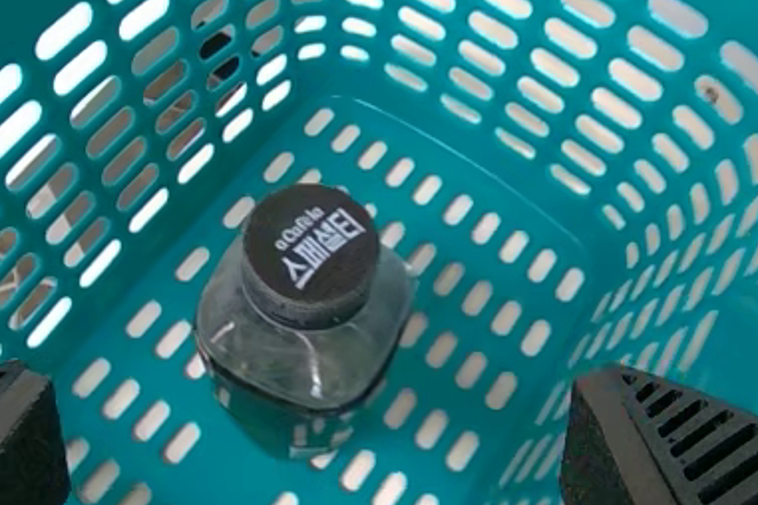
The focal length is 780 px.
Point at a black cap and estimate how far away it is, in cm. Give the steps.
Pixel: (311, 243)
Edges: (311, 185), (311, 329)
Apparent span = 329 - 185 = 144 px
Real span: about 4.1 cm
Depth = focal length * real span / apparent span = 780 * 4.1 / 144 = 22.2 cm
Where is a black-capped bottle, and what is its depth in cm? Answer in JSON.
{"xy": [307, 299], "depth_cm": 21.2}
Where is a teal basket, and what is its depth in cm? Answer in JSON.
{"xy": [625, 118], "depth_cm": 35.4}
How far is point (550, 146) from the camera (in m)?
0.392
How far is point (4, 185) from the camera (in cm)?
27.8
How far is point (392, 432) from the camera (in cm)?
37.3
